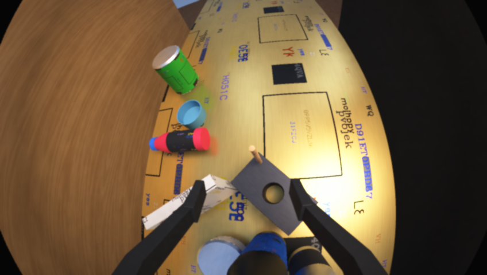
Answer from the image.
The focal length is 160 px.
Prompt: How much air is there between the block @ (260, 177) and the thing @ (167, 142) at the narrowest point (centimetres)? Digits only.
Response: 8.7

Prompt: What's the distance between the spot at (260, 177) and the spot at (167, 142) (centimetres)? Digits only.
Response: 19.1

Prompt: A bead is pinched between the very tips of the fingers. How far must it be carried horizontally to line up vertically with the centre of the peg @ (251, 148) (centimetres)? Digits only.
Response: 4.3

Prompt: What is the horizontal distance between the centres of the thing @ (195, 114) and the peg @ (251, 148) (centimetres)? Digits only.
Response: 18.8

